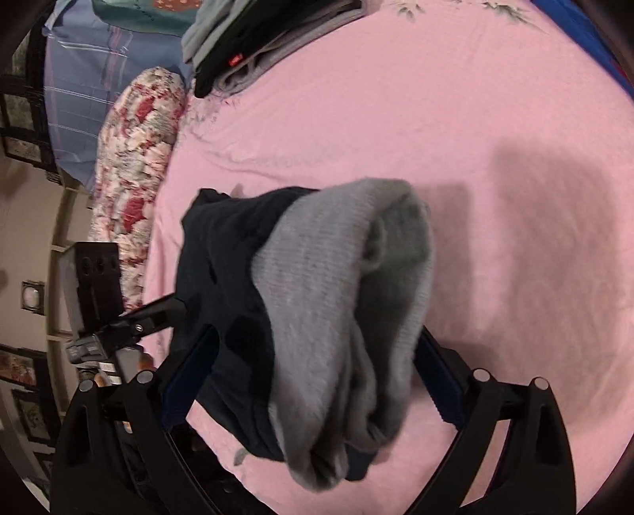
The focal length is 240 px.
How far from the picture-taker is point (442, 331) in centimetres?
10.6

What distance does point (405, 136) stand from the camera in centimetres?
13.8

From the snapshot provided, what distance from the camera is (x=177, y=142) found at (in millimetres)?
469

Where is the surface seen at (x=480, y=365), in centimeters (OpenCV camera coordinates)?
(8.0, 5.1, 8.9)

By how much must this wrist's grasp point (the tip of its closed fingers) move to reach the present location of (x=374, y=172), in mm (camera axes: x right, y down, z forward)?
(38, -93, 21)

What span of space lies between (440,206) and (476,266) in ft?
0.13

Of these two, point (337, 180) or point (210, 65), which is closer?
point (337, 180)

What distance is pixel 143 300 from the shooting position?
0.46 metres

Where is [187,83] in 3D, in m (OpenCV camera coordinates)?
(-0.354, -0.490, 0.480)

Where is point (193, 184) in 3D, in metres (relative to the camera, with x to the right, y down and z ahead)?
(-0.202, -0.123, 0.359)

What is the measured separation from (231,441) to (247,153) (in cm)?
30.4

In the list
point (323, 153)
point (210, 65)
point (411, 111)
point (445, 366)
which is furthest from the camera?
point (210, 65)

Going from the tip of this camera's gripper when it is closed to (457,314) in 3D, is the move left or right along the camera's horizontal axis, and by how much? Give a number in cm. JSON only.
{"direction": "right", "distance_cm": 6.9}

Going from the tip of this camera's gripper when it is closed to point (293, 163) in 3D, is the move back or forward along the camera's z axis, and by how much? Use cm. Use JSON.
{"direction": "forward", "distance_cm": 7.4}

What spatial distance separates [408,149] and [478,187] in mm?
52

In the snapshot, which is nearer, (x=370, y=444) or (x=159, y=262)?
(x=370, y=444)

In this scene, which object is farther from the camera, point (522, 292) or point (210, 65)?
point (210, 65)

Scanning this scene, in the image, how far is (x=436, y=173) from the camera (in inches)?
4.82

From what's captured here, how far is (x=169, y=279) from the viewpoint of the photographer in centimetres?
36.3

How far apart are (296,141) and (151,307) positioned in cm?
18.7

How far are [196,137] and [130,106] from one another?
32.1 centimetres

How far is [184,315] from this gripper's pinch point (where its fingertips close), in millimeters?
98

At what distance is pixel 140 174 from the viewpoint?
444mm

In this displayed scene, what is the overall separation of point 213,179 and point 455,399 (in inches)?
13.72

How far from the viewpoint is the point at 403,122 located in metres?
0.14

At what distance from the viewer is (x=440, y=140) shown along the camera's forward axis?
122mm

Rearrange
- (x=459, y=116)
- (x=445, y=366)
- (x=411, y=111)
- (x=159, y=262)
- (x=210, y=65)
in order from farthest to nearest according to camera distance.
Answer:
(x=159, y=262), (x=210, y=65), (x=411, y=111), (x=459, y=116), (x=445, y=366)
